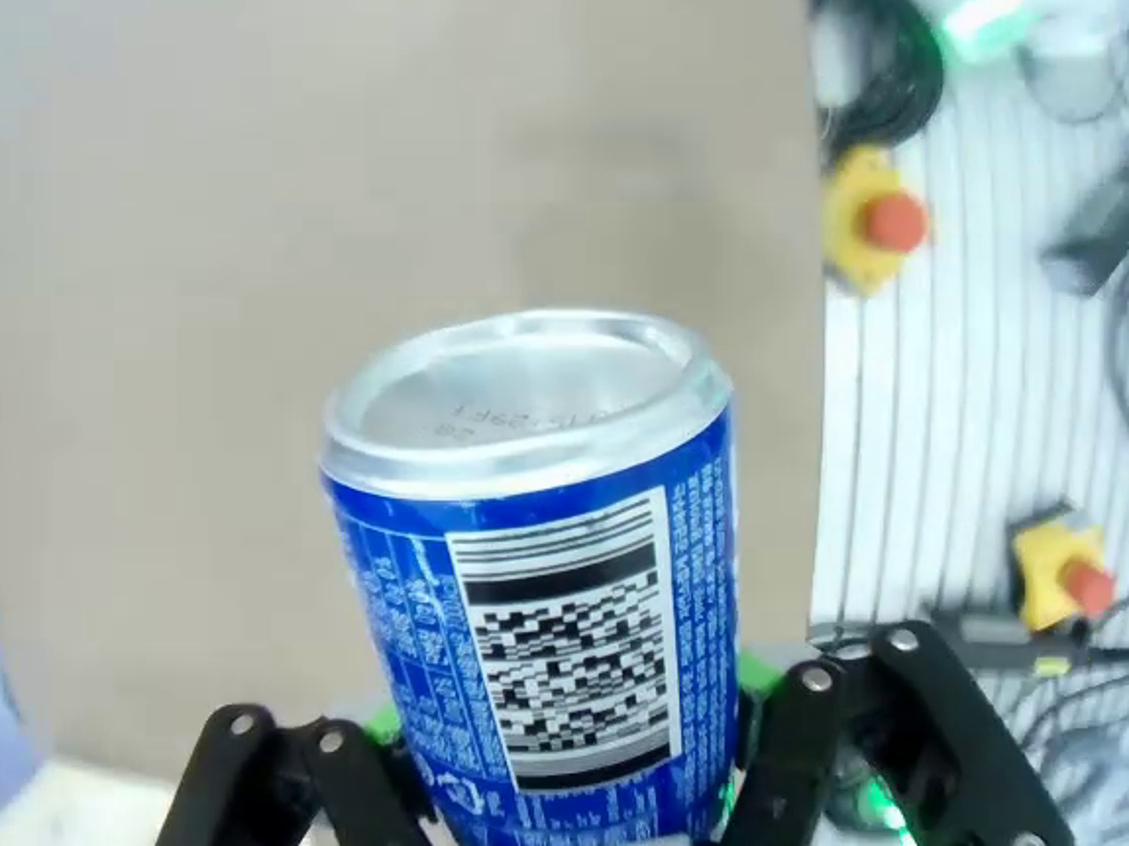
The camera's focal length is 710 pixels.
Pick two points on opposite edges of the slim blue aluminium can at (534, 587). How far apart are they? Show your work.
Actual size ≈ 5.1 cm
Opposite edges: (359, 592), (734, 582)
Size in the image = √((734 − 359)² + (592 − 582)²) = 375 px
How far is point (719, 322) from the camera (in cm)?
34.8
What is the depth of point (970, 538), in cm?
49.7
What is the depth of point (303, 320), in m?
0.364
